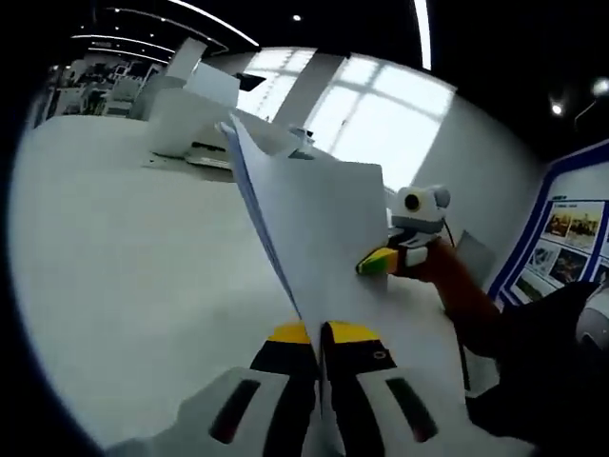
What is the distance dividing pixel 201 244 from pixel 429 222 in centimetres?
29.8

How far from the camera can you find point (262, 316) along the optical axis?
0.154 m

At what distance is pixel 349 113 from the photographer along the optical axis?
2.470 metres

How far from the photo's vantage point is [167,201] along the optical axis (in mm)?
214

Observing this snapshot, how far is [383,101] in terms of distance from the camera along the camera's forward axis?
7.364 ft

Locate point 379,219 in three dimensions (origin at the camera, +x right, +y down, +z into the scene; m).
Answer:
(0.072, -0.010, 0.230)

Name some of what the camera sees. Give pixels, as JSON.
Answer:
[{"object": "white table", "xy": [124, 248]}]

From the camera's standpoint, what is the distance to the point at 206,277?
0.157 meters

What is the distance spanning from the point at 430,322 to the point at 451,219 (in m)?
2.277

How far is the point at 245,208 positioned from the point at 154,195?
0.513 feet

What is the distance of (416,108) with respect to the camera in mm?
2072

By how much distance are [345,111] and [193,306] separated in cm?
295.8

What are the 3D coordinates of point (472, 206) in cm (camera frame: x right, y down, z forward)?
(186.7, -26.8, 189.8)

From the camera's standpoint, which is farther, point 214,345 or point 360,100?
point 360,100

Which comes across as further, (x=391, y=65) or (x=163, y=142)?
(x=391, y=65)

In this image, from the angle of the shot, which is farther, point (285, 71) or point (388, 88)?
point (285, 71)

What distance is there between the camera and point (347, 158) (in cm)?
255.6

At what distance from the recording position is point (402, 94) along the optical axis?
2121 millimetres
